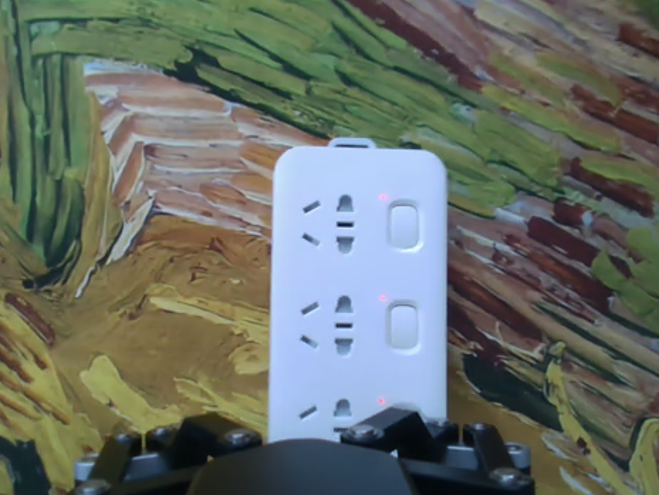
the surface at (578, 160) depth from viewpoint (cm) ... 31
range the surface at (128, 113) to the surface at (443, 386) (cm) ... 18
depth of the surface at (391, 145) (cm) ... 30
distance between the surface at (409, 198) and the surface at (43, 29) (cm) ... 18
distance from camera to the surface at (443, 386) (cm) ... 27
